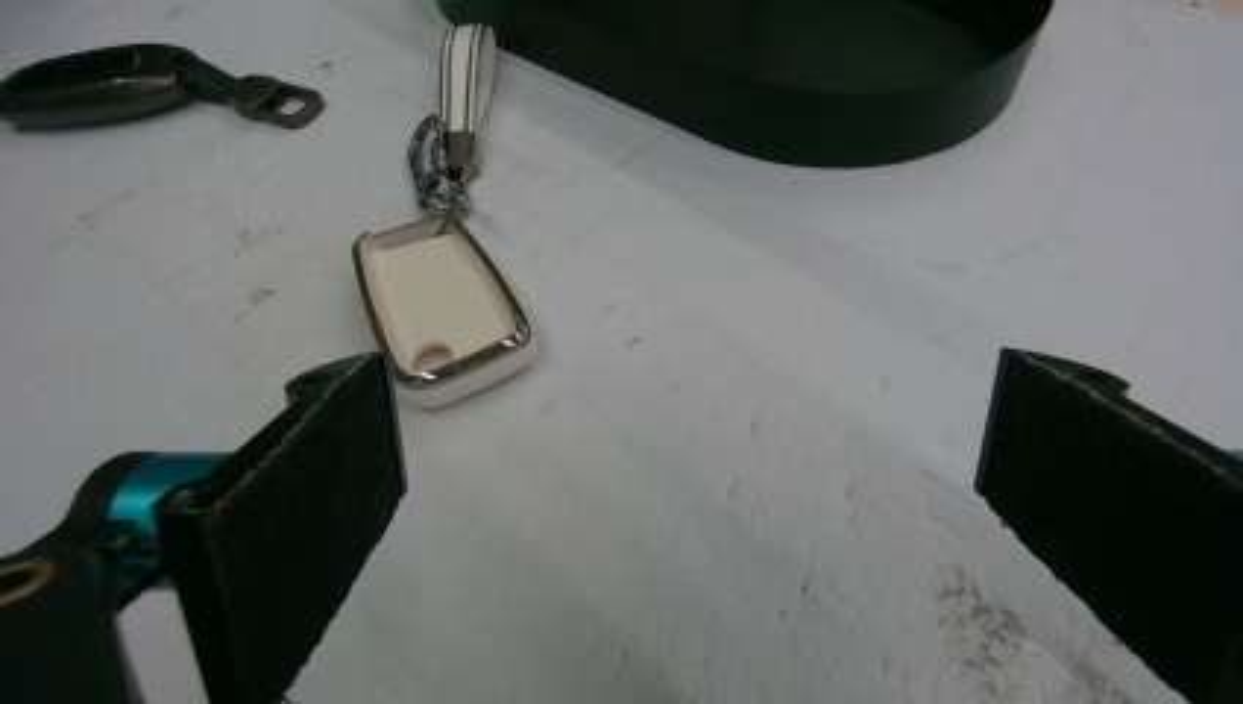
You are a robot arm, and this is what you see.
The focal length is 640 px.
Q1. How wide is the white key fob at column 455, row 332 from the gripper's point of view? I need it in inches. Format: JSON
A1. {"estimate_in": 1.6}

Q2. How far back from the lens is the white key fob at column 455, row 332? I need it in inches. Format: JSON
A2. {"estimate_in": 7.1}

